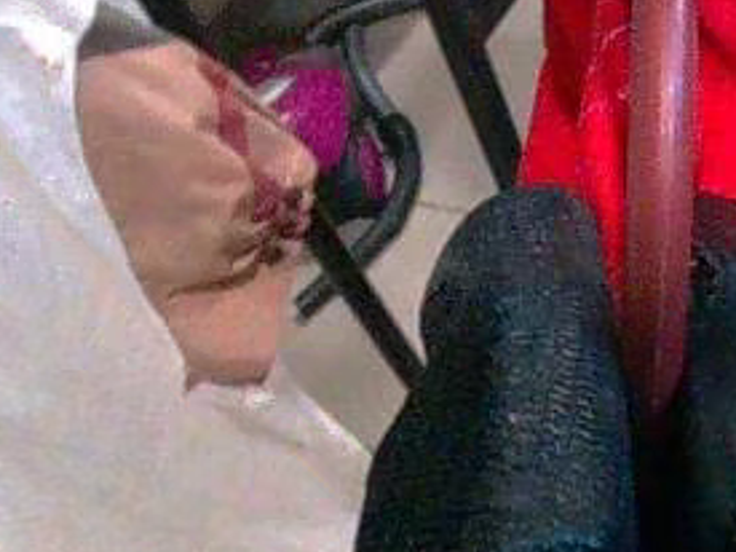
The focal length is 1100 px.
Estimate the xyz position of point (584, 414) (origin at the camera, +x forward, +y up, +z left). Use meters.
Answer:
(0.064, -0.008, -0.013)

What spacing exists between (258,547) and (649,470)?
24.76 inches

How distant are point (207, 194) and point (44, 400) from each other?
0.149 metres

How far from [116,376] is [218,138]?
0.146 metres

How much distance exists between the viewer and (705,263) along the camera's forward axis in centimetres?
7.5

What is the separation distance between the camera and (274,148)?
18.57 inches

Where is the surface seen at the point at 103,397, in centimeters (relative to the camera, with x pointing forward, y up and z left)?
(54.8, -5.7, 12.4)

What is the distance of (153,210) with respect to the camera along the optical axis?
0.465m

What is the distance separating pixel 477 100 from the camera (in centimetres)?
80.3

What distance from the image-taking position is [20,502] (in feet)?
1.910

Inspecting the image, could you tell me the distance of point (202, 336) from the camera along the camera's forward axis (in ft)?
1.666

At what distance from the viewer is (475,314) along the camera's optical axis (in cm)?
7.1

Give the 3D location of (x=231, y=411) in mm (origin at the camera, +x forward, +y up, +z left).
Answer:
(575, -68, 67)

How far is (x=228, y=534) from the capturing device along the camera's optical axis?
2.151 ft

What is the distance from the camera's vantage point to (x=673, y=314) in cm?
6.7
